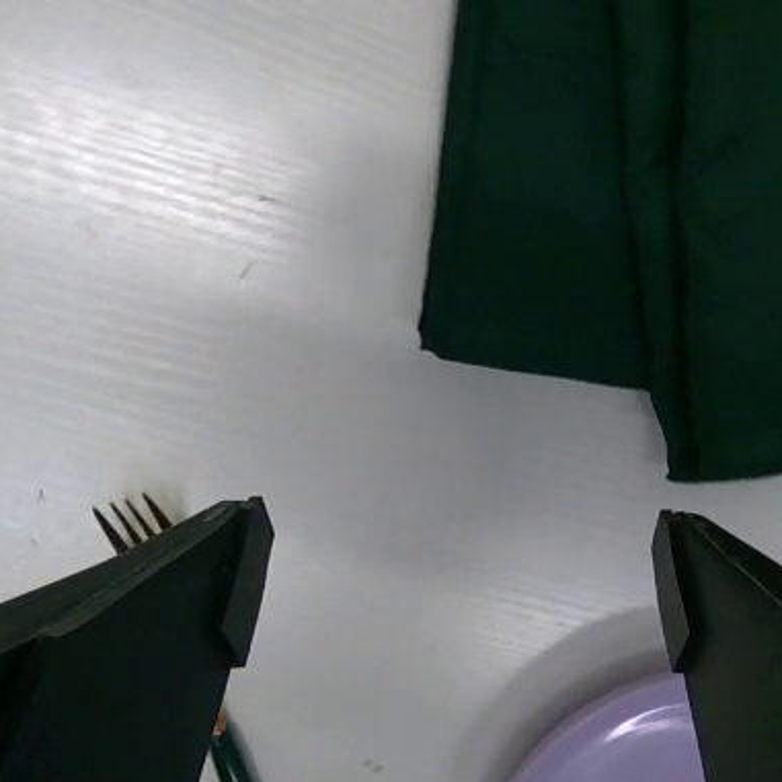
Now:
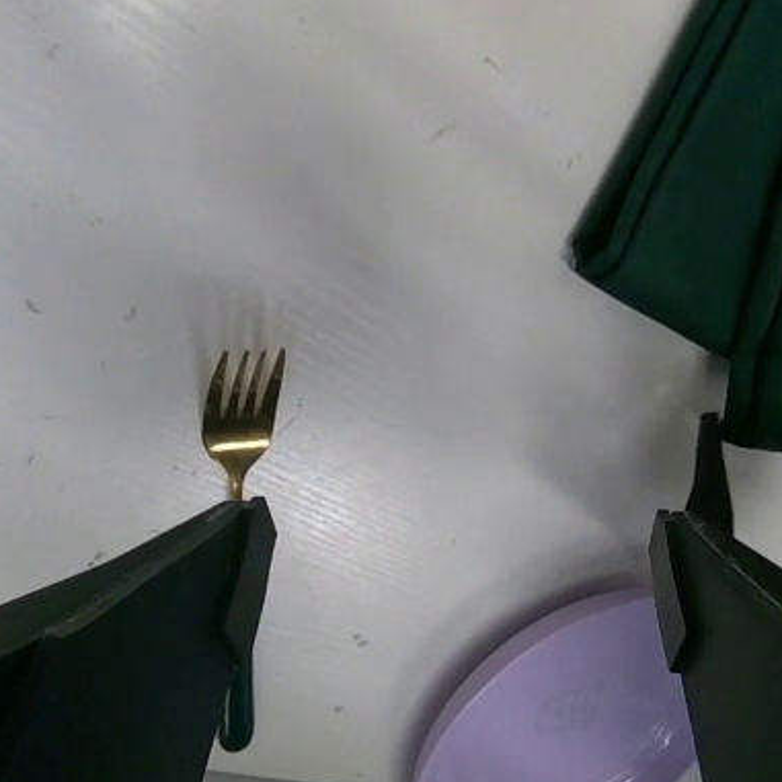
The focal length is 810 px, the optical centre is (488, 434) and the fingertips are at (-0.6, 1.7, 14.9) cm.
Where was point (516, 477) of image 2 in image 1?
[479, 568]
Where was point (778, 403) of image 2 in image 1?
[719, 423]
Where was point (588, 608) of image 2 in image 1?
[651, 695]
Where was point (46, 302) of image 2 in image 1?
out of view
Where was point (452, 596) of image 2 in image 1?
[461, 705]
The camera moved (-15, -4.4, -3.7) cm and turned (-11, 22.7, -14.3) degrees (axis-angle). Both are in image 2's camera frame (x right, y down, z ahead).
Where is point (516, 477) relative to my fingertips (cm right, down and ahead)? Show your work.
Same point in image 1: (479, 568)
Lens distortion: small
Without the rotation = (479, 568) rotated by (11, -22.7, 14.3) degrees = (127, 366)
Parallax in x = 127 - 516 = -389 px
Pixels from centre = 127 - 488 = -361 px
Depth = (focal length · move right - pixels from centre · move ahead) / parallax = (810 · (-15) - (-361) · (-3.7)) / (-389) = (-12150 - 1335.7) / (-389) = -13485.7 / (-389) = 34.7 cm
Right of the camera = (x - centre x) · depth / focal length = (516 - 488) · 34.7 / 810 = 1.2 cm
Down from the camera = (y - centre y) · depth / focal length = (477 - 434) · 34.7 / 810 = 1.8 cm
Offset = (right, down, depth) - fingertips = (1.2, 1.8, 34.7) - (-0.6, 1.7, 14.9) = (1.8, 0.1, 19.8) cm
Is that point where the fingertips would close? no
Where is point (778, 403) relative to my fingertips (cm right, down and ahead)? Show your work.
Same point in image 1: (719, 423)
Lens distortion: small
Without the rotation = (719, 423) rotated by (11, -22.7, 14.3) degrees = (410, 285)
Parallax in x = 410 - 778 = -368 px
Pixels from centre = 410 - 488 = -78 px
Depth = (focal length · move right - pixels from centre · move ahead) / parallax = (810 · (-15) - (-78) · (-3.7)) / (-368) = (-12150 - 288.6) / (-368) = -12438.6 / (-368) = 33.8 cm
Right of the camera = (x - centre x) · depth / focal length = (778 - 488) · 33.8 / 810 = 12.1 cm
Down from the camera = (y - centre y) · depth / focal length = (403 - 434) · 33.8 / 810 = -1.3 cm
Offset = (right, down, depth) - fingertips = (12.1, -1.3, 33.8) - (-0.6, 1.7, 14.9) = (12.7, -3.0, 18.9) cm
Is that point where the fingertips would close? no
